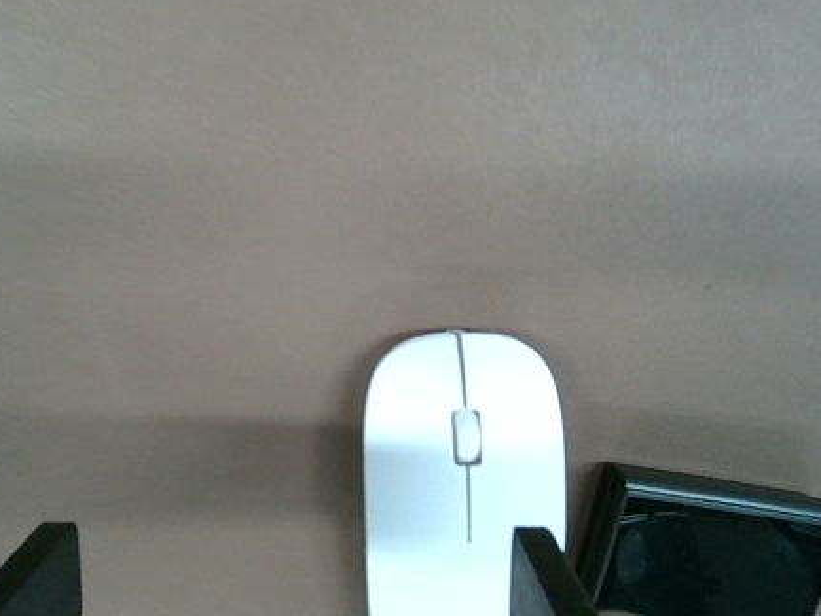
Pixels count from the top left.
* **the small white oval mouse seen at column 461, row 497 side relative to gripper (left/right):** right
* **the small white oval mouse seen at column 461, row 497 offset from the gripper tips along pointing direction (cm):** 3.9
